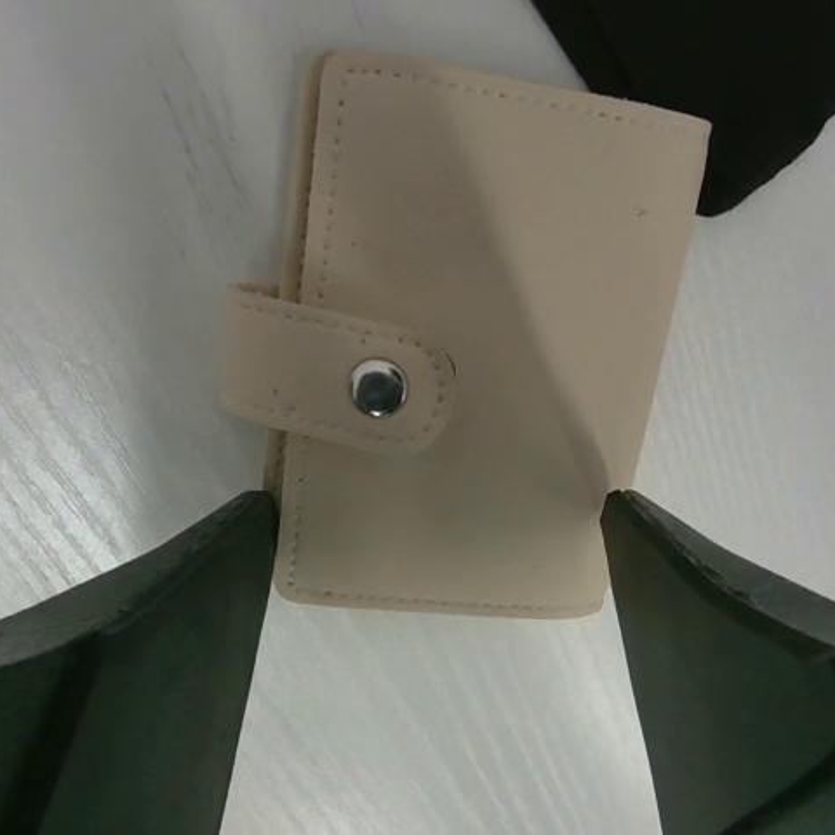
(1) If the goal is to get the black cloth at (759,65) farther from the photo's vertical midline, should I tap its left or right side?
Solution: Left
(2) Which image direction, left or right, takes a centred tool toward the black cloth at (759,65)?
Solution: Right
